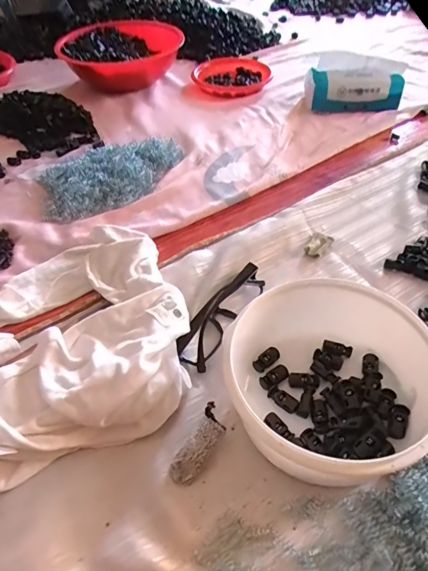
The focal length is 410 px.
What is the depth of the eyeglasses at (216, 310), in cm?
41.3
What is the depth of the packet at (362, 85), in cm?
72.1
